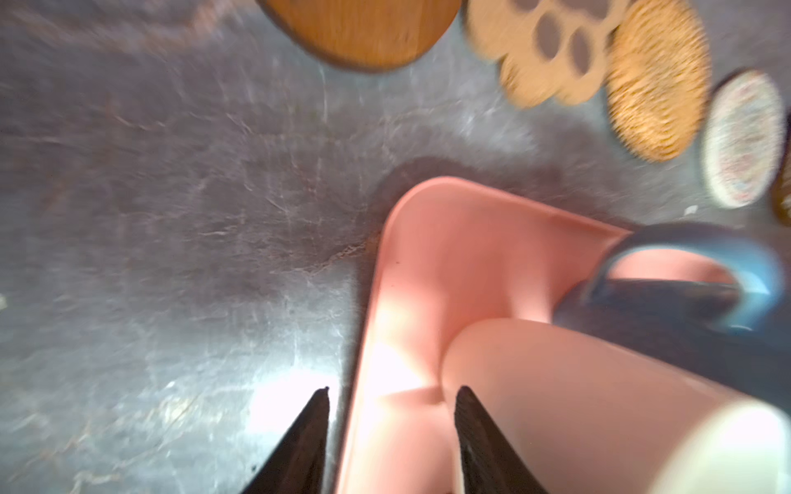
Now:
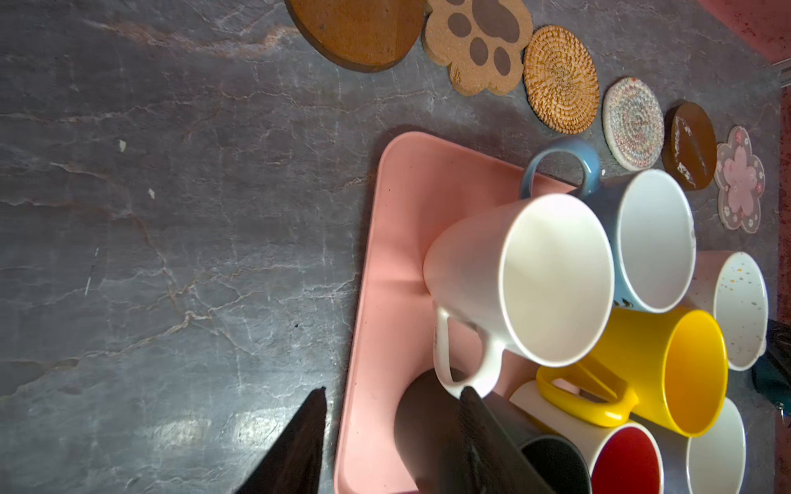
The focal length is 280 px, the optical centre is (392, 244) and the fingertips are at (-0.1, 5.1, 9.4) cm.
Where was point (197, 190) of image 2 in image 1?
[82, 288]
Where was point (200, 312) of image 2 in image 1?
[99, 472]
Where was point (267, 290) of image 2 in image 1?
[209, 427]
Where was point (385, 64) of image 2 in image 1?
[400, 60]
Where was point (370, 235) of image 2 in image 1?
[367, 332]
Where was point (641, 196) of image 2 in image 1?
out of view
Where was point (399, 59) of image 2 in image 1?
[423, 51]
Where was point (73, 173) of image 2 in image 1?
out of view
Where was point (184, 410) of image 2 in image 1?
out of view
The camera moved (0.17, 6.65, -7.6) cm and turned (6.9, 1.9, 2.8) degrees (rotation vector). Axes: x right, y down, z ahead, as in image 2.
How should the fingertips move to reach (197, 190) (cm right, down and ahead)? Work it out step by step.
Match in image 1: (82, 288)
Lens distortion: small
Without the rotation = (82, 288) rotated by (-6.9, -1.9, -2.8) degrees = (54, 342)
Shift in y = 342 - 190 = 152 px
Pixels from centre = 342 - 244 = 98 px
Depth = (focal length · move down - pixels from centre · move ahead) / shift = (280 · 6.65 - 98 · (-7.6)) / 152 = (1862 - (-744.8)) / 152 = 2606.8 / 152 = 17.2 cm
Right of the camera ≈ -12.1 cm
Down from the camera ≈ -3.1 cm
Offset = (right, down, depth) - fingertips = (-12.1, -3.1, 17.2) - (-0.1, 5.1, 9.4) = (-12.0, -8.2, 7.8) cm
Between the fingers? no
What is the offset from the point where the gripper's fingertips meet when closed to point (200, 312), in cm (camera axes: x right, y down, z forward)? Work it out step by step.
Match in image 1: (99, 472)
Lens distortion: small
Without the rotation = (99, 472) rotated by (-6.9, -1.9, -2.8) degrees = (55, 563)
Shift in y = 563 - 312 = 251 px
Pixels from centre = 563 - 244 = 319 px
Depth = (focal length · move down - pixels from centre · move ahead) / shift = (280 · 6.65 - 319 · (-7.6)) / 251 = (1862 - (-2424.4)) / 251 = 4286.4 / 251 = 17.1 cm
Right of the camera ≈ -11.8 cm
Down from the camera ≈ 3.9 cm
Offset = (right, down, depth) - fingertips = (-11.8, 3.9, 17.1) - (-0.1, 5.1, 9.4) = (-11.7, -1.2, 7.7) cm
Between the fingers? no
